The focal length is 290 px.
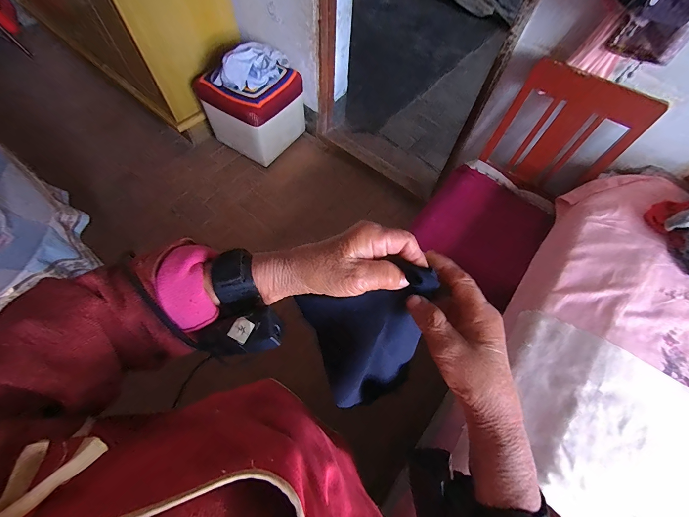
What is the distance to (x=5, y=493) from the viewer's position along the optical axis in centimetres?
13.6

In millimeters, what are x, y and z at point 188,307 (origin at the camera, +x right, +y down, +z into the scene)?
(-130, 41, 241)

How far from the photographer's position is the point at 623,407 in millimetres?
570

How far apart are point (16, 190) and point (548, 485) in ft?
5.590

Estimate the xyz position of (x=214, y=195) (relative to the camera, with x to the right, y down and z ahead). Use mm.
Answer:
(-749, -360, 1666)

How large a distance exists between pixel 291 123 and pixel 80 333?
64.59 inches

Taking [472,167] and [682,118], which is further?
[472,167]

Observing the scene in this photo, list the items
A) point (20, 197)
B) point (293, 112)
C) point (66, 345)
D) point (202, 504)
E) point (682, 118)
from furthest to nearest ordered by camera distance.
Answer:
point (293, 112)
point (20, 197)
point (682, 118)
point (66, 345)
point (202, 504)

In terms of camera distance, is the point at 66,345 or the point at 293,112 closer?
the point at 66,345

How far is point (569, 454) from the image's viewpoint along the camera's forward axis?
1.727ft

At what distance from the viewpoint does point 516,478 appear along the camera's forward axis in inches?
7.73

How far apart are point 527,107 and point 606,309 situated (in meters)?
0.660

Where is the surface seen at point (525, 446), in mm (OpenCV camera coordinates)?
(126, 131, 202)

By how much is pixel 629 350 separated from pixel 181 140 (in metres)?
2.229

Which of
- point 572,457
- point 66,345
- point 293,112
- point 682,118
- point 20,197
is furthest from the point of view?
point 293,112

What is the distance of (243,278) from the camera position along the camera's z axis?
0.248m

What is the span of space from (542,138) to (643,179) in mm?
304

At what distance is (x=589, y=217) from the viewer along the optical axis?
2.698ft

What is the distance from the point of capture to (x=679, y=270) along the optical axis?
2.395 ft

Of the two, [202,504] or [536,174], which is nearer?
[202,504]

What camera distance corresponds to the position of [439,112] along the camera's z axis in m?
2.073

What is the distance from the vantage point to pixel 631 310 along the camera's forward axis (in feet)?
2.189

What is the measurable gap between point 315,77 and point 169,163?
0.953 meters
